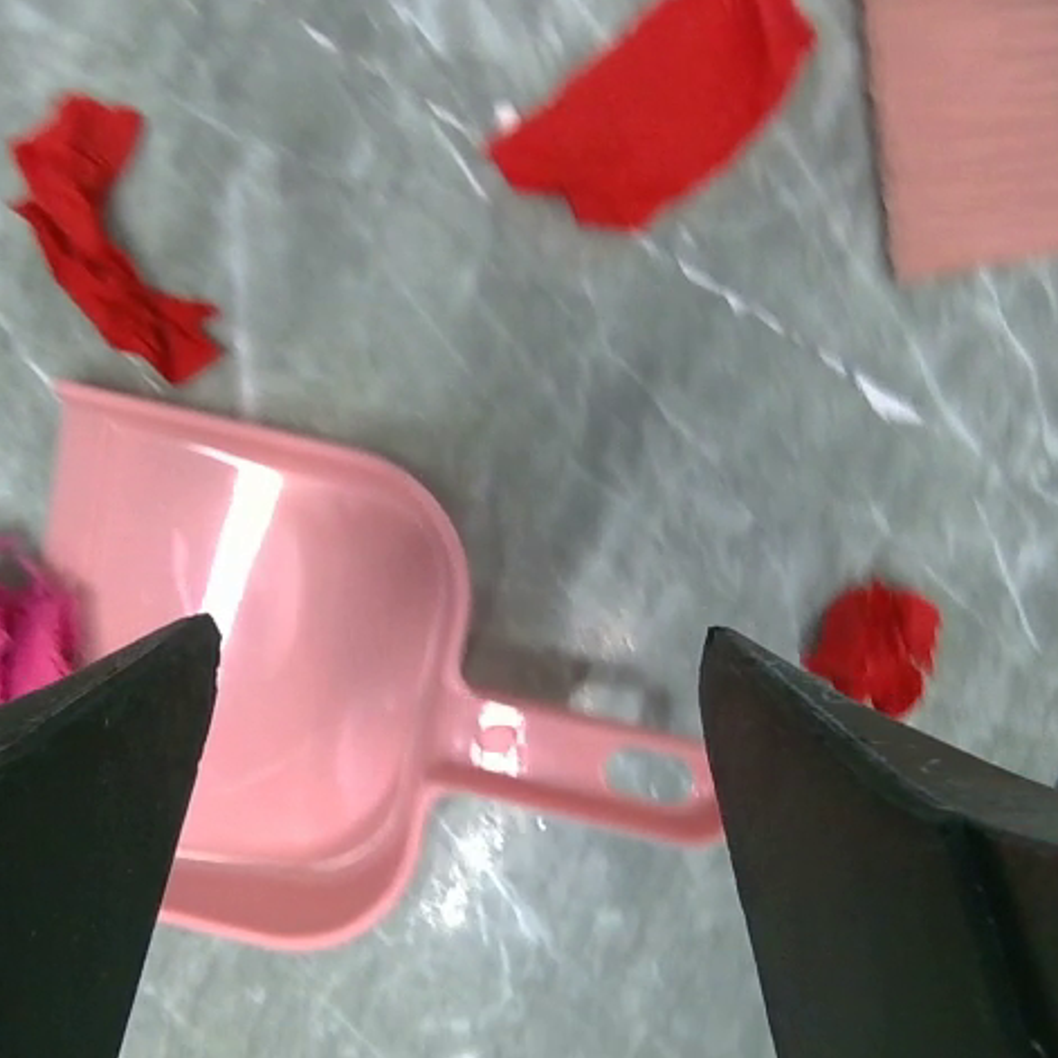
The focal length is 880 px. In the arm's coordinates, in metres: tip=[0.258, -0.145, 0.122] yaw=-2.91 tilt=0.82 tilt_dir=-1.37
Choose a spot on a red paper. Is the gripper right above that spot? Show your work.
Red paper: pixel (661, 111)
Going straight down, the gripper lands at: (460, 591)
Offset right in the image ≈ 0.056 m
Offset up in the image ≈ 0.134 m
Image right, in the arm's axes = (cos(yaw), sin(yaw)) = (cos(-2.91), sin(-2.91)) = (-0.973, -0.230)
Image up, in the arm's axes = (-sin(yaw), cos(yaw)) = (0.230, -0.973)
Move = offset right · image right + offset up · image up = 0.056 · (-0.973, -0.230) + 0.134 · (0.230, -0.973) = (-0.024, -0.143) m
Goal = tip + move = (0.258, -0.145) + (-0.024, -0.143) = (0.234, -0.288) m
Distance to move = √((-0.024)² + (-0.143)²) = 0.145 m
Lined up (within 0.02 m)? 0.145 ≥ 0.02, so no
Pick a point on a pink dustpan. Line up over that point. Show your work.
Pink dustpan: pixel (326, 569)
Going straight down, the gripper lands at: (460, 591)
Offset right in the image ≈ -0.039 m
Offset up in the image ≈ 0.002 m
Image right, in the arm's axes = (cos(yaw), sin(yaw)) = (cos(-2.91), sin(-2.91)) = (-0.973, -0.230)
Image up, in the arm's axes = (-sin(yaw), cos(yaw)) = (0.230, -0.973)
Move = offset right · image right + offset up · image up = -0.039 · (-0.973, -0.230) + 0.002 · (0.230, -0.973) = (0.038, 0.007) m
Goal = tip + move = (0.258, -0.145) + (0.038, 0.007) = (0.296, -0.138) m
Distance to move = √(0.038² + 0.007²) = 0.039 m
Lined up already (within 0.02 m)? 0.039 ≥ 0.02, so no
